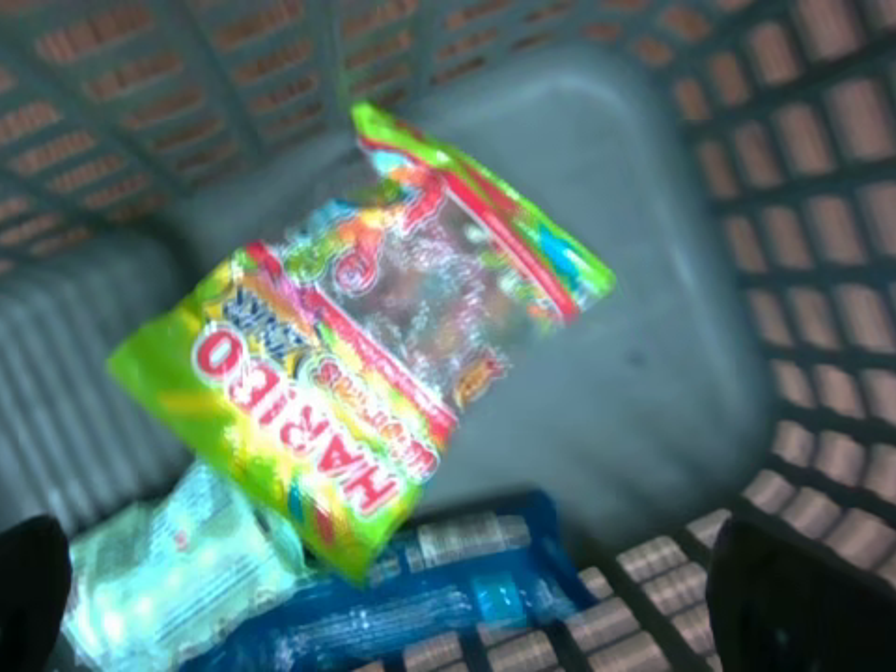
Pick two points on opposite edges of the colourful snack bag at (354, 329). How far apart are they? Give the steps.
Physical size: about 17.0 cm
Endpoints: (230, 475), (486, 174)
Size in the image = sqrt((486 - 230)^2 + (475 - 174)^2) = 395 px
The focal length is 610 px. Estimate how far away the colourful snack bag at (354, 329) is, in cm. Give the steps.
Distance from the camera = focal length * physical size / size in the image = 610 * 17.0 / 395 = 26.3 cm
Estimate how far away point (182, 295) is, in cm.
28.1
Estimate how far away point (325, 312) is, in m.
0.254
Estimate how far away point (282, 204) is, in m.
0.279
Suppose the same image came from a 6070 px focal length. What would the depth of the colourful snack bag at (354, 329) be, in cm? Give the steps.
Distance from the camera = focal length * physical size / size in the image = 6070 * 17.0 / 395 = 261.2 cm
